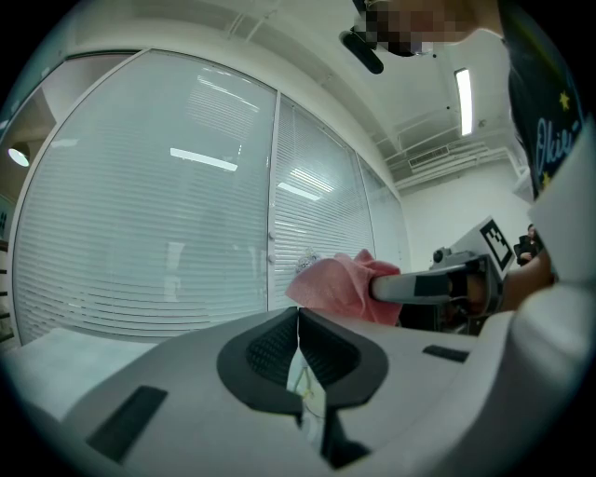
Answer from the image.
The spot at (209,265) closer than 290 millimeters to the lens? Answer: No.
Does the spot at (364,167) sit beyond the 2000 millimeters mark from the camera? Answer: No.
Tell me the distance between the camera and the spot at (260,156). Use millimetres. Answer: 621
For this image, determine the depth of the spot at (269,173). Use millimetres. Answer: 637
